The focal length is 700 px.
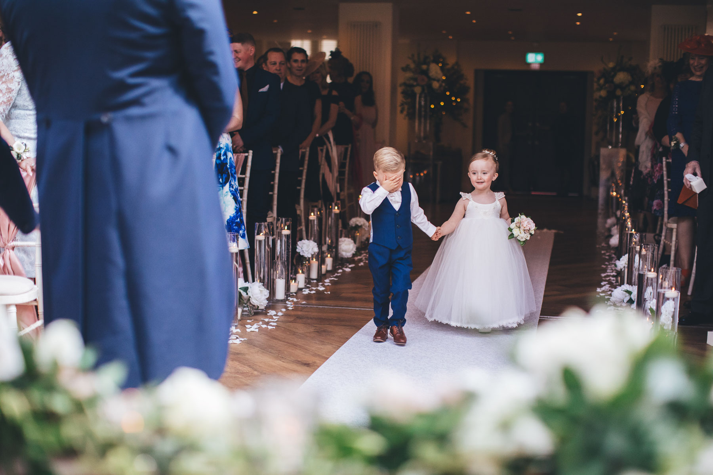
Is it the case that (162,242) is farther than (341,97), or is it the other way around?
(341,97)

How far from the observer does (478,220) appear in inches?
163

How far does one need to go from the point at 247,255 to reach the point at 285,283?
34cm

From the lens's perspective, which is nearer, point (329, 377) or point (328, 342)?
point (329, 377)

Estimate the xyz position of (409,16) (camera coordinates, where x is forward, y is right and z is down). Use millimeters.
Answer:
(12125, 918, -3818)

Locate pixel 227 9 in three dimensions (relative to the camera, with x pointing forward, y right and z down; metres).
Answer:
(11.50, -2.10, -3.72)

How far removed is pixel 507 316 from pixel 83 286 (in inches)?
118

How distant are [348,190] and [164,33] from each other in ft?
20.9

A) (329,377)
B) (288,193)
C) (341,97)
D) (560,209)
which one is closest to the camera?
(329,377)

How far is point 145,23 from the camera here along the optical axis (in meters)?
1.29

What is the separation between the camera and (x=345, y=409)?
2.66 m

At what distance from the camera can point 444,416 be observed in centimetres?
76

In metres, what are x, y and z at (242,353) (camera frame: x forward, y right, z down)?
(3.52, -0.57, 0.58)

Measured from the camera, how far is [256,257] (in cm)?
461

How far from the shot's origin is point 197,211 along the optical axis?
4.46 feet

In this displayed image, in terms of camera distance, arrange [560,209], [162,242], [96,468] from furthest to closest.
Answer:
[560,209]
[162,242]
[96,468]

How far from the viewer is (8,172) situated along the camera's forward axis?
1.47 m

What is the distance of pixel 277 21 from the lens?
13.0 metres

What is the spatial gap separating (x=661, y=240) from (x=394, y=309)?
317 centimetres

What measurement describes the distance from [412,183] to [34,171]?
955 cm

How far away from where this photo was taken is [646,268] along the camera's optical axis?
3768 mm

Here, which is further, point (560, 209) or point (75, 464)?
point (560, 209)

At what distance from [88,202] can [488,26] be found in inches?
504
